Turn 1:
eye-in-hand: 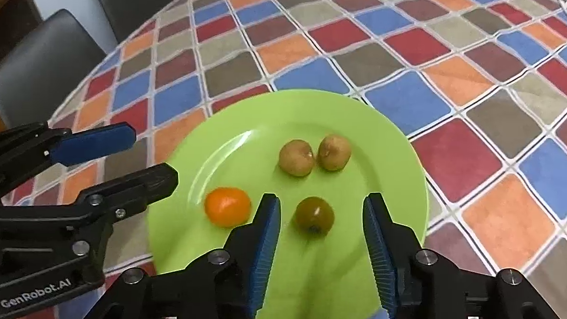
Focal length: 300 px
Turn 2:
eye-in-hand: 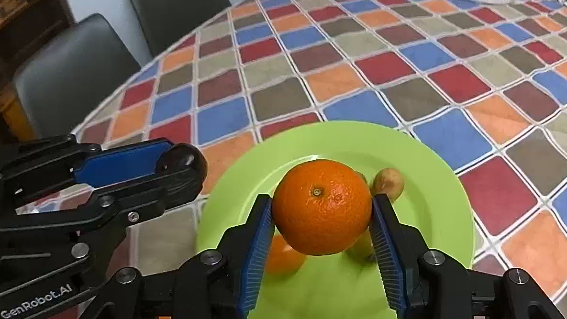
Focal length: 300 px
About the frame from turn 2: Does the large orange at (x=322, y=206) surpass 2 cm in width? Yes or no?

Yes

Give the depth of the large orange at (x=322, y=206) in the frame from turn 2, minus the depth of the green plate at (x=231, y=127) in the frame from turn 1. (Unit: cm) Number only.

-16.2

